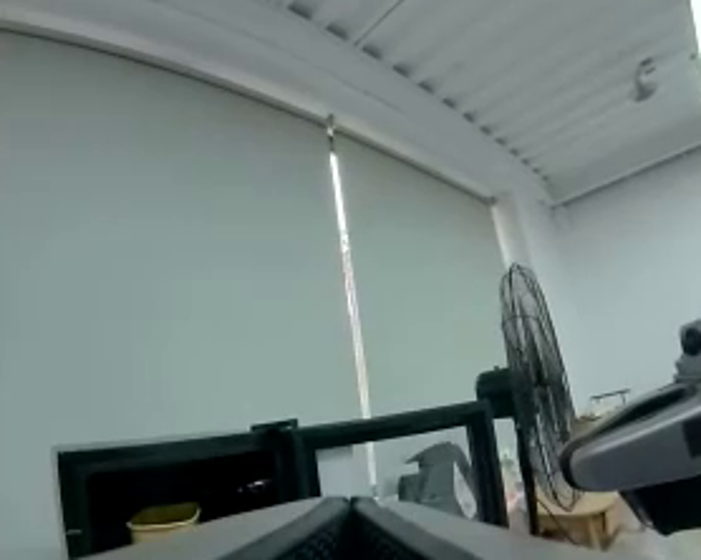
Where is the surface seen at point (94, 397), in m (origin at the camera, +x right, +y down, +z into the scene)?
(-0.777, 0.344, 0.983)

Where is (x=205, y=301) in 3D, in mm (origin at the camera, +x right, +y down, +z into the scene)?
(-527, 73, 1326)

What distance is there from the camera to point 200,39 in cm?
149.2

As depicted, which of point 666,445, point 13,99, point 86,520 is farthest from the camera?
point 13,99

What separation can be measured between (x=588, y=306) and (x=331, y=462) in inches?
142.21

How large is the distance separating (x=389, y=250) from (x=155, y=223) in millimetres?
1234

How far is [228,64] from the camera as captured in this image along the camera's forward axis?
1.627 metres

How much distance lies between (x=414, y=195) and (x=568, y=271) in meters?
2.142

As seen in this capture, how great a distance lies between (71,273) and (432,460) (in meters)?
1.168

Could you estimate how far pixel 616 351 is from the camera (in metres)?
3.114

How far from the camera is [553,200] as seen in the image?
3624mm

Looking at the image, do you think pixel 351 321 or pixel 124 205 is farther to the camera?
pixel 351 321

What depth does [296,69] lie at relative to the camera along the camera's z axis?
5.913 feet

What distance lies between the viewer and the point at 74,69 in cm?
121.6

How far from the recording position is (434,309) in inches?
87.28

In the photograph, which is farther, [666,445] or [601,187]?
[601,187]

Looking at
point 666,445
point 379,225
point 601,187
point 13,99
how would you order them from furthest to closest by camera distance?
point 601,187 → point 379,225 → point 13,99 → point 666,445

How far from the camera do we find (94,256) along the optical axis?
1.110m

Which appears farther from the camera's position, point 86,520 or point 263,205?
point 263,205

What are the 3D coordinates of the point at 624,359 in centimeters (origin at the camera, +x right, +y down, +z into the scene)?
(253.3, 68.5, 305.0)

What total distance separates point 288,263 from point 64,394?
3.254 feet

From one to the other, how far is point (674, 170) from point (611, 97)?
3.924ft

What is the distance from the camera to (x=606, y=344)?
10.450 ft
